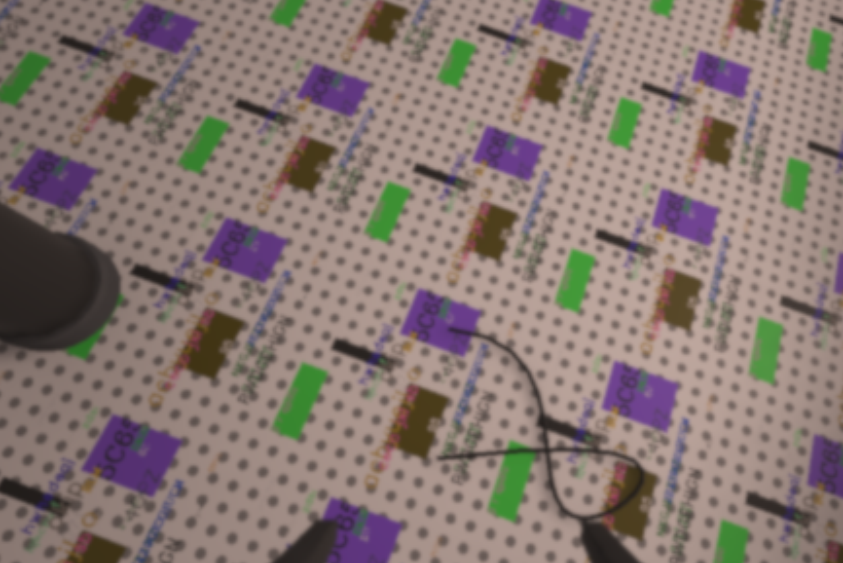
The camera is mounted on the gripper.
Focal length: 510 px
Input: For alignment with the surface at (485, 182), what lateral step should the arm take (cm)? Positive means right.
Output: +2.1
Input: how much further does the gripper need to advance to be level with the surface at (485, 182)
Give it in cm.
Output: 30.3
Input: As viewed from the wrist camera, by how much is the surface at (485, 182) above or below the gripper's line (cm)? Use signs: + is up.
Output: +17.1
